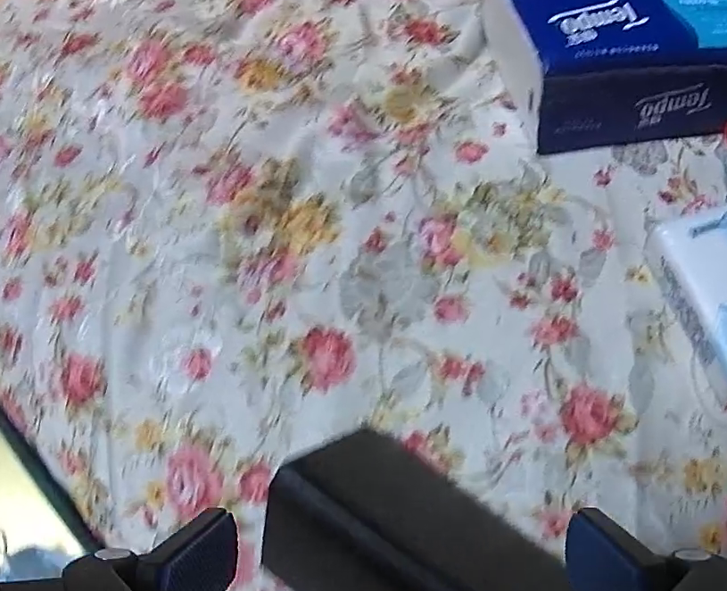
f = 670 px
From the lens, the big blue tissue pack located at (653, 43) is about 0.244m away.
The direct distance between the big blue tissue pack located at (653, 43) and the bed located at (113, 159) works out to 0.253m.
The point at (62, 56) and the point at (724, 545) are 0.419m apart.
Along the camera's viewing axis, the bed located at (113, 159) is 0.311m out.
